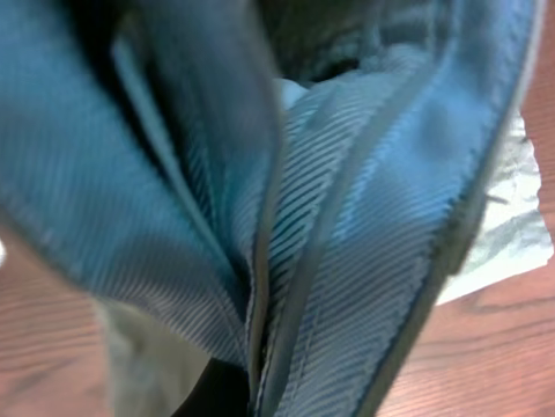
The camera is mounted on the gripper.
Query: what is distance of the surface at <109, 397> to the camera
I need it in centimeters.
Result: About 29.3 centimeters
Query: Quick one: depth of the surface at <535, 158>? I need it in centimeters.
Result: About 30.6 centimeters
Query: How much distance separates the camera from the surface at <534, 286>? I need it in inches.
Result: About 12.9 inches
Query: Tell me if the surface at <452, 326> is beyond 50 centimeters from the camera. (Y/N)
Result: N
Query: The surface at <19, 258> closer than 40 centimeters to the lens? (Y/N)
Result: Y
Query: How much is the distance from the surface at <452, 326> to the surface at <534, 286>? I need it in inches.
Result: About 3.1 inches
